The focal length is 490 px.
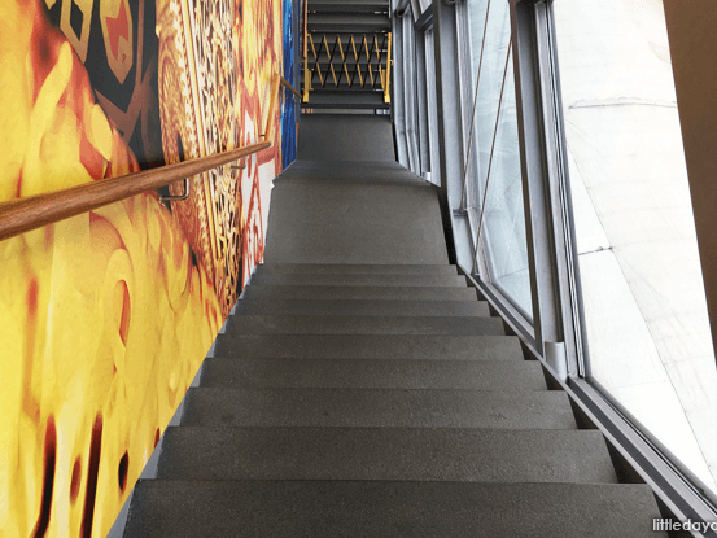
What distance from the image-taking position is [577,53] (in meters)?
2.33

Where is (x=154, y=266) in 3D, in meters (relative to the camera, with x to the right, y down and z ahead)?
(-0.62, -0.01, 1.48)

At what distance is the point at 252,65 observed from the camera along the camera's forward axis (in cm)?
346

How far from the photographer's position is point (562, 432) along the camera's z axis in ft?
5.78

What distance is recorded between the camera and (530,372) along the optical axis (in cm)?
236

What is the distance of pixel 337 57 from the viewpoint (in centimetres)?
796

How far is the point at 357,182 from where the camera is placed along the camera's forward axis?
542 cm

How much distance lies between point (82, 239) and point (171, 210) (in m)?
0.66

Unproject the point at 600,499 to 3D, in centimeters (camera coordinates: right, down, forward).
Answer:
(70, 67, 144)

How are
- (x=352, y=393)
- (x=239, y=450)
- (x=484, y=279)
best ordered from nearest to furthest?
(x=239, y=450), (x=352, y=393), (x=484, y=279)

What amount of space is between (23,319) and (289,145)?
19.4 ft

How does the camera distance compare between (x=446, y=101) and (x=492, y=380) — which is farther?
(x=446, y=101)

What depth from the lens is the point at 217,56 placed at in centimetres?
237

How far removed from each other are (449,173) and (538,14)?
2230 millimetres

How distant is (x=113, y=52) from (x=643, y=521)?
1908mm

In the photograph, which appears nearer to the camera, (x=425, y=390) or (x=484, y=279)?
(x=425, y=390)

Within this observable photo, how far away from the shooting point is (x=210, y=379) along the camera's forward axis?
2131mm

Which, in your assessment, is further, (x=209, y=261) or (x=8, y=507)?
(x=209, y=261)

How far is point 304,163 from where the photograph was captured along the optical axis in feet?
22.1

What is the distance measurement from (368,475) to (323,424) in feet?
1.17

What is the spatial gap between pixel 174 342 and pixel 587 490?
4.55 feet

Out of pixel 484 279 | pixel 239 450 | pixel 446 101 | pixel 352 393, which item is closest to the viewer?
pixel 239 450

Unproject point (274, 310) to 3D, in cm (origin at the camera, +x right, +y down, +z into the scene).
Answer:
(-54, 26, 312)
